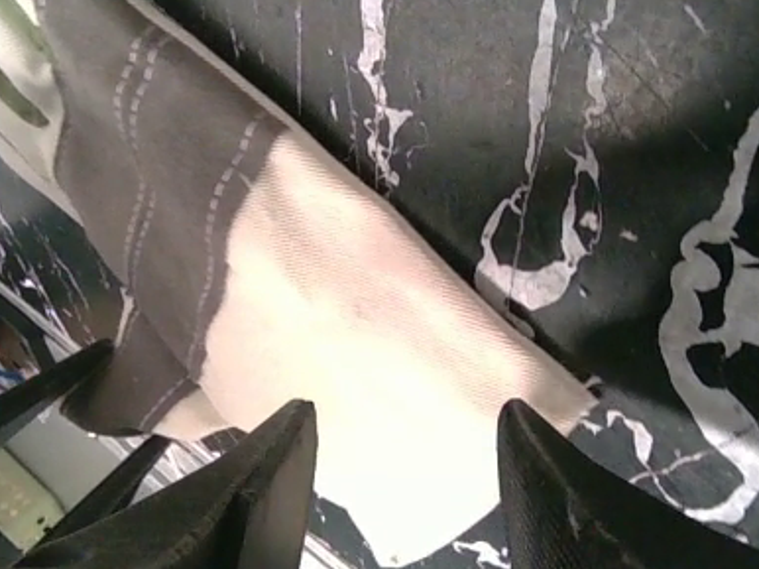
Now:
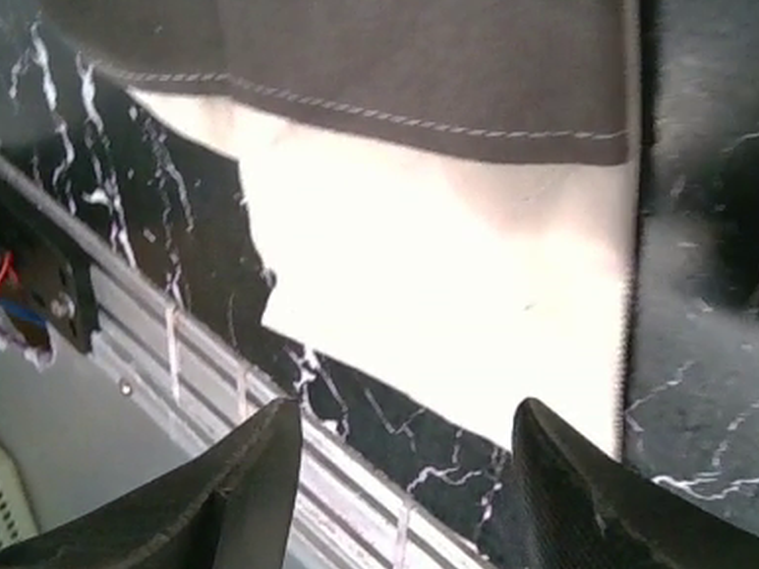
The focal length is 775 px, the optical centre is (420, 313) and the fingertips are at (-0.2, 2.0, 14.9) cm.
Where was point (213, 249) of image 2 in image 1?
[105, 322]
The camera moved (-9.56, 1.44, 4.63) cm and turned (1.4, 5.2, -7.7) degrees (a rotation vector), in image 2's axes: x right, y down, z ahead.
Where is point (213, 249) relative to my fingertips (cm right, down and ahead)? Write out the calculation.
Same point in image 1: (105, 322)
Lens distortion: small
Without the rotation = (105, 322) rotated by (-1.4, -5.2, 7.7) degrees = (20, 293)
Disparity in x = 20 - 213 = -193 px
Pixels from centre = 20 - 420 = -400 px
Depth = (focal length * move right - pixels from centre * move ahead) / disparity = (775 * (-9.56) - (-400) * 4.63) / (-193) = (-7409 - (-1852)) / (-193) = -5557 / (-193) = 28.8 cm
Right of the camera = (x - centre x) * depth / focal length = (213 - 420) * 28.8 / 775 = -7.7 cm
Down from the camera = (y - centre y) * depth / focal length = (249 - 313) * 28.8 / 775 = -2.4 cm
Offset = (right, down, depth) - fingertips = (-7.7, -2.4, 28.8) - (-0.2, 2.0, 14.9) = (-7.5, -4.4, 13.9) cm
If I closed now, would that point be between the fingertips? no
